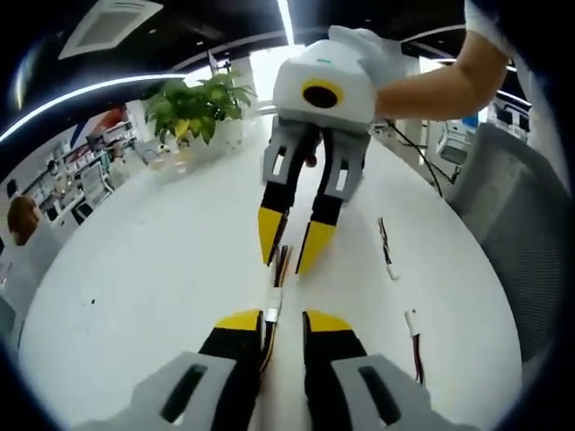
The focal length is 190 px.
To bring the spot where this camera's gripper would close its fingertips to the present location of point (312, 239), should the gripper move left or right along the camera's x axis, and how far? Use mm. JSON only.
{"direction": "right", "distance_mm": 24}

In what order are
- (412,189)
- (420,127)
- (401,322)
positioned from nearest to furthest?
(401,322), (412,189), (420,127)

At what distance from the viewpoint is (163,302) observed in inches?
6.97

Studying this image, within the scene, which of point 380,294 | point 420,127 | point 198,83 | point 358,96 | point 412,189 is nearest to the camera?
point 358,96

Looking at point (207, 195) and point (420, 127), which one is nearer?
point (207, 195)

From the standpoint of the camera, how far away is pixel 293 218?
0.869 feet

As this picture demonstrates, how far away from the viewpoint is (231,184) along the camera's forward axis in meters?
0.391

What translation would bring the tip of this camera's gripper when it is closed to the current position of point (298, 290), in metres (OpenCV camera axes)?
(0.016, 0.015, 0.051)

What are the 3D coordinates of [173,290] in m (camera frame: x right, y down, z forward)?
(-0.134, 0.081, 0.190)

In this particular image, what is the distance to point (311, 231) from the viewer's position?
15.0cm

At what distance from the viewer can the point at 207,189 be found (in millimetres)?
395

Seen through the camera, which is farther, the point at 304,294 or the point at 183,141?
the point at 183,141

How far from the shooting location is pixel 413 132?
2.607 metres

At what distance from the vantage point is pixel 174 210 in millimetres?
348

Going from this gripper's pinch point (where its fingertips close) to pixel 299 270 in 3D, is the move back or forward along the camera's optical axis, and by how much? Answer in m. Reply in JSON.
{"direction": "forward", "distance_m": 0.033}

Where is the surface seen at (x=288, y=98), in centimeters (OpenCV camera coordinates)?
(0.3, -8.9, 11.4)

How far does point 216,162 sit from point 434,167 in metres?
2.842

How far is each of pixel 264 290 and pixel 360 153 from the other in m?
0.156

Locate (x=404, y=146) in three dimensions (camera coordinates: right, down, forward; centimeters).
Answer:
(220.5, -140.4, 276.7)

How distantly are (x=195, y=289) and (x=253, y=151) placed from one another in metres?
0.487

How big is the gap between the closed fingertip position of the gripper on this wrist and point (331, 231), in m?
0.064

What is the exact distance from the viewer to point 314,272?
0.189 m

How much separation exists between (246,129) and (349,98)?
103.8cm

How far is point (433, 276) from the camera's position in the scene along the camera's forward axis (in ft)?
0.496

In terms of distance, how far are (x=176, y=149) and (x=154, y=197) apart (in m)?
0.195

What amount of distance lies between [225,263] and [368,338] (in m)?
0.175

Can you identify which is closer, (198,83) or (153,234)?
(153,234)
